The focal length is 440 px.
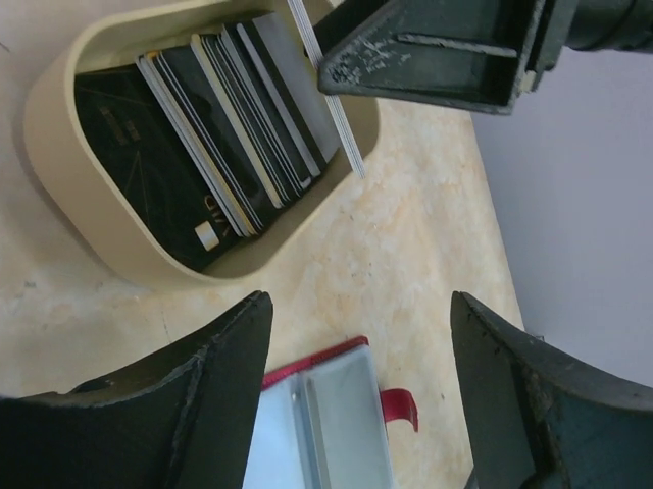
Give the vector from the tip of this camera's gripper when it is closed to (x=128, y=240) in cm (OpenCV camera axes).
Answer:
(-7.6, -2.1, 0.1)

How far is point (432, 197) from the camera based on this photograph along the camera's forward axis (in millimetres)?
428

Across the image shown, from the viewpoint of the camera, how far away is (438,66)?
178mm

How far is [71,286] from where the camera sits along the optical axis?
165mm

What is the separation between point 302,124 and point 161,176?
0.301 feet

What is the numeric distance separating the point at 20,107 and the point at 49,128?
0.036m

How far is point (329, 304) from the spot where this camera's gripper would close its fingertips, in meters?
0.130

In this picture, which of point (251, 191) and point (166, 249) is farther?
point (251, 191)

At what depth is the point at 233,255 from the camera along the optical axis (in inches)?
7.92

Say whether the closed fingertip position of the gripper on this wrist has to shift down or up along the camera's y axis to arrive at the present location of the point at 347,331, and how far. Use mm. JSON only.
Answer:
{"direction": "down", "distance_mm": 37}

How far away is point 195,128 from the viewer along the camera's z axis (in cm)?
19.1

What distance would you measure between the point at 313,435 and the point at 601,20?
9.46 inches

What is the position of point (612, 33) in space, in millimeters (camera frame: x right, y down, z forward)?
(130, -96, 189)

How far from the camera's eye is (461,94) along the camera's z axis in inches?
7.19

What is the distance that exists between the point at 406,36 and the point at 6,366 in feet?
0.593

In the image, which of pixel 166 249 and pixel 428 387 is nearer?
pixel 166 249

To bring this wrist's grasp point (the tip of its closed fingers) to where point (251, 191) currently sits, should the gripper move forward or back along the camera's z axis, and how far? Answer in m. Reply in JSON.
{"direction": "forward", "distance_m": 0.063}

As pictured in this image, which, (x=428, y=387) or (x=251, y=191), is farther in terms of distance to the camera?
(x=428, y=387)

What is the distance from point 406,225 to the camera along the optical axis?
1.233ft

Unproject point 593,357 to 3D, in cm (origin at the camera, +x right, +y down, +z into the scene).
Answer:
(39.9, 16.9, 62.7)

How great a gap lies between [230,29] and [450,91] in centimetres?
11.0

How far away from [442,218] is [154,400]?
403 mm

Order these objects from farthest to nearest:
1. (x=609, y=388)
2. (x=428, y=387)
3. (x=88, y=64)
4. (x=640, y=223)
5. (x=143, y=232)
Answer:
1. (x=640, y=223)
2. (x=428, y=387)
3. (x=88, y=64)
4. (x=143, y=232)
5. (x=609, y=388)

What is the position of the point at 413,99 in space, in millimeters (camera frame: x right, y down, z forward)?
(36, -60, 180)

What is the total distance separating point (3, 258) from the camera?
15.1cm

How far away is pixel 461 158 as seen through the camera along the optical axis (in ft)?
1.697

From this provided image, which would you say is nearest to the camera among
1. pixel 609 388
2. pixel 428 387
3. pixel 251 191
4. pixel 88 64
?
pixel 609 388
